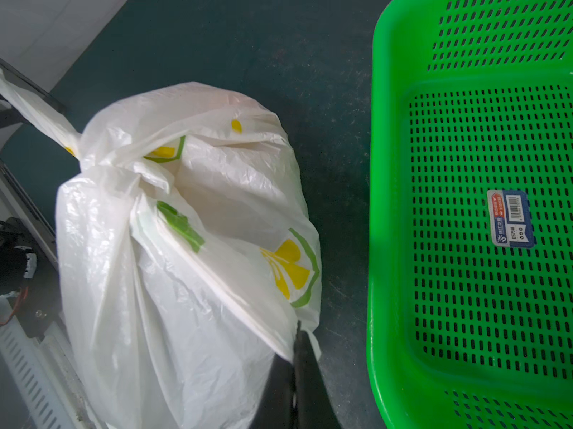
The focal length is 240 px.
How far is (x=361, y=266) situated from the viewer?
26.8 centimetres

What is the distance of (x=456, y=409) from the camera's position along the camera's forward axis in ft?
0.612

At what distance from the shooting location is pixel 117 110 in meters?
0.158

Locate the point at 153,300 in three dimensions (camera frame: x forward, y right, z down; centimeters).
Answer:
(13.4, -7.3, 4.4)

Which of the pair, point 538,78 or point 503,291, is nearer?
point 503,291

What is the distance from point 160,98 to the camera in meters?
0.175

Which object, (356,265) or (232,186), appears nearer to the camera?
(232,186)

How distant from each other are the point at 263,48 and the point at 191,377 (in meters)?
0.422

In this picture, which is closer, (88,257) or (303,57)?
(88,257)

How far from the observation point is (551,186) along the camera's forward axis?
0.237 metres

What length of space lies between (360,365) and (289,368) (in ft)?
0.692

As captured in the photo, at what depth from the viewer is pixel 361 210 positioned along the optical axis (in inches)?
11.20

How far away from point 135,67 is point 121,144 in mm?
424

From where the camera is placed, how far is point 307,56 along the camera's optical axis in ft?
1.192

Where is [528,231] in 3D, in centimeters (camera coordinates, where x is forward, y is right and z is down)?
(23.2, 23.7, 1.6)

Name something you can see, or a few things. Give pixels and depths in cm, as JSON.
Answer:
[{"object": "knot", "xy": [107, 163], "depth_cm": 13.6}, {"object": "green perforated tray", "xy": [385, 222], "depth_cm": 17.5}]

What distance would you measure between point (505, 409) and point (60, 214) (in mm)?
339

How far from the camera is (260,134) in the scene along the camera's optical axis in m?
0.197
